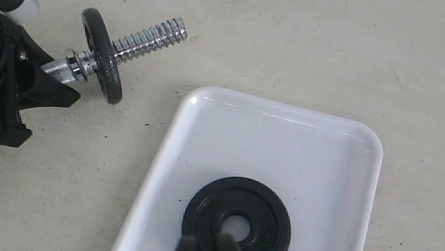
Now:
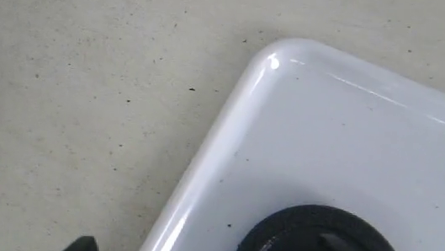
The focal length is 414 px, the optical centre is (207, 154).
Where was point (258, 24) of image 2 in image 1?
[184, 81]
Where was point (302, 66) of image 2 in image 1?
[213, 102]
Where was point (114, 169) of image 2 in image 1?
[102, 179]
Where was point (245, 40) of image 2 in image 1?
[176, 92]
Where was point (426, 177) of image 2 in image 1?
[291, 154]
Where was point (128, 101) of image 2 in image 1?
[106, 137]
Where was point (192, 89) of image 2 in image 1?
[146, 124]
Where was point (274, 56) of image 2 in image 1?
[194, 97]
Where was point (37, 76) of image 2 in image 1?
[43, 130]
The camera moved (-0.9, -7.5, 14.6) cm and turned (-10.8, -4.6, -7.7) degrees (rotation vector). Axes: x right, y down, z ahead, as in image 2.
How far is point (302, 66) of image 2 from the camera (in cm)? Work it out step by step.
Same point in image 1: (213, 102)
Lens distortion: small
Corrected for the turn = (213, 102) rotated by (10.8, 4.6, 7.7) degrees = (260, 23)
Disparity in y = 23 - 66 = -43 px
Pixels from centre = 23 - 154 = -131 px
Depth = (focal length * move down - pixels from centre * move ahead) / disparity = (414 * (-7.5) - (-131) * 14.6) / (-43) = (-3105 - (-1912.6)) / (-43) = -1192.4 / (-43) = 27.7 cm
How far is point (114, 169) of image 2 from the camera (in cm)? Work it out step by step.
Same point in image 1: (102, 179)
Lens distortion: small
Corrected for the turn = (102, 179) rotated by (10.8, 4.6, 7.7) degrees = (139, 89)
Disparity in y = 89 - 169 = -80 px
Pixels from centre = 89 - 154 = -65 px
Depth = (focal length * move down - pixels from centre * move ahead) / disparity = (414 * (-7.5) - (-65) * 14.6) / (-80) = (-3105 - (-949)) / (-80) = -2156 / (-80) = 26.9 cm
